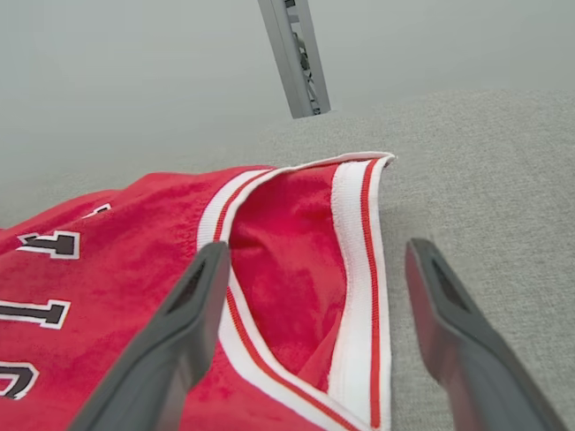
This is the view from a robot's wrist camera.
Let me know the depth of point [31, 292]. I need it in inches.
Roughly 8.3 in.
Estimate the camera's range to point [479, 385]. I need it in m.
Roughly 0.066 m.
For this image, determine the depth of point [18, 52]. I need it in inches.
Roughly 27.0 in.
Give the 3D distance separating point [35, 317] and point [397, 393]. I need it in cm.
Roughly 16.5 cm.
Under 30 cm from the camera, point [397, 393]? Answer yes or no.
Yes.
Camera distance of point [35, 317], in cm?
Roughly 20.7 cm.
